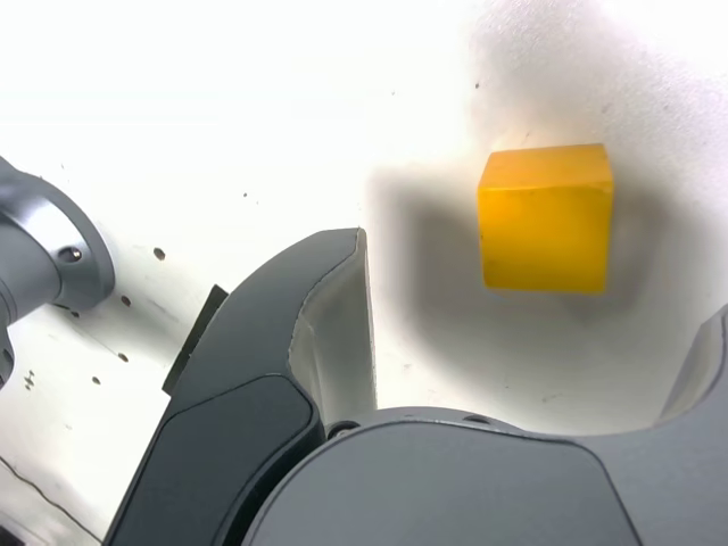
Input: Can you estimate how wide the yellow cube seen at 544,215 actually is?
(A) 4.0 cm
(B) 1.9 cm
(C) 0.4 cm
(D) 0.9 cm
Output: (A)
Input: Estimate the distance between the camera and the yellow cube seen at 544,215.
(A) 7.0 cm
(B) 14.3 cm
Output: (B)
